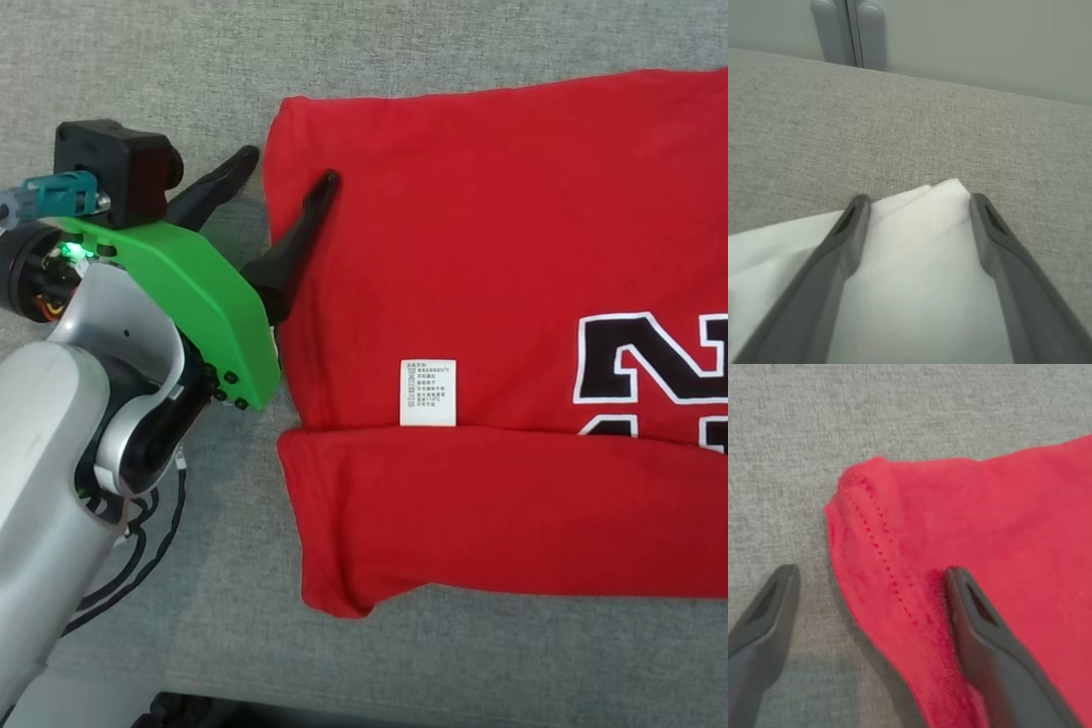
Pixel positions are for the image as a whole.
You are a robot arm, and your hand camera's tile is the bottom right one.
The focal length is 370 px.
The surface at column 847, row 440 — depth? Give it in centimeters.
11.6 centimeters
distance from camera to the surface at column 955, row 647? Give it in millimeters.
99 millimeters
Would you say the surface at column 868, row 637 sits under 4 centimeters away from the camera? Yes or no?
no
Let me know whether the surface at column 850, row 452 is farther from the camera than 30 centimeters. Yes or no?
no
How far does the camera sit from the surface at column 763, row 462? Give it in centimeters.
10.3 centimeters
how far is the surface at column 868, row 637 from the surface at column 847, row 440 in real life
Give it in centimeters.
6.3 centimeters
